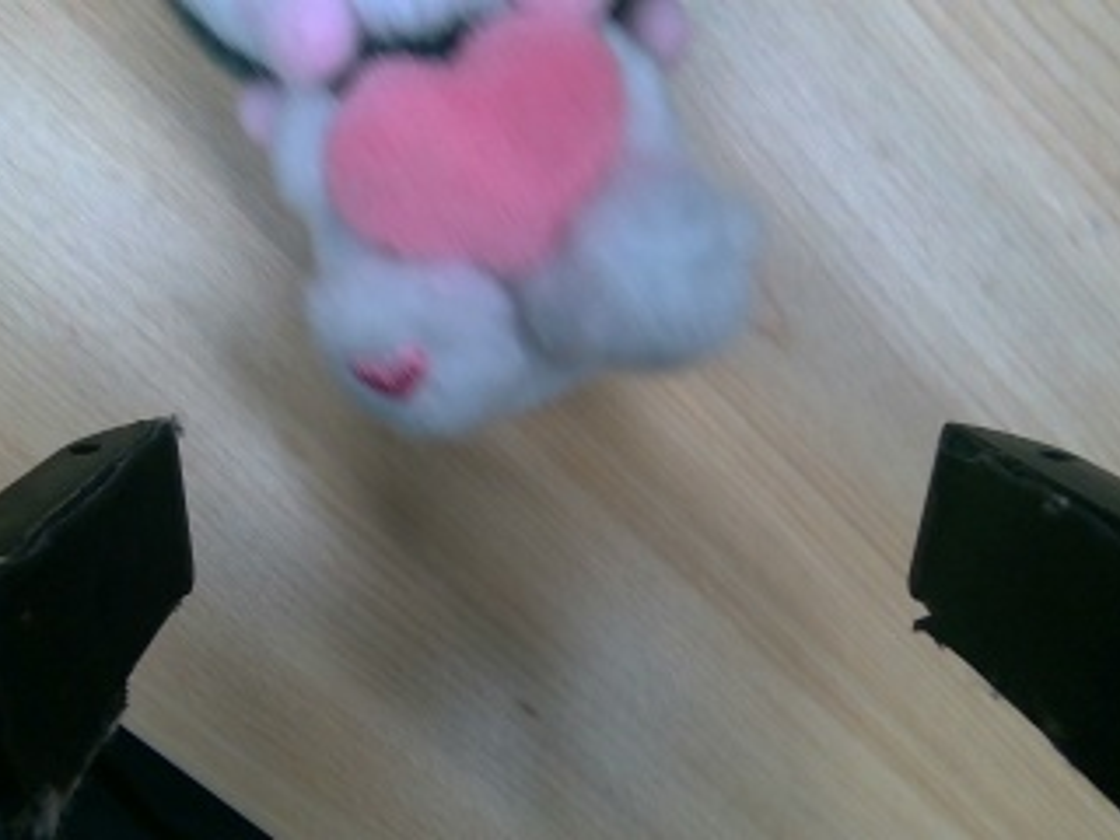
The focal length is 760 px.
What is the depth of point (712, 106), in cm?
12.1
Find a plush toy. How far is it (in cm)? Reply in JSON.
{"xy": [495, 211], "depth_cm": 7.9}
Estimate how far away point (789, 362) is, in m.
0.13
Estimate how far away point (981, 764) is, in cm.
14.6
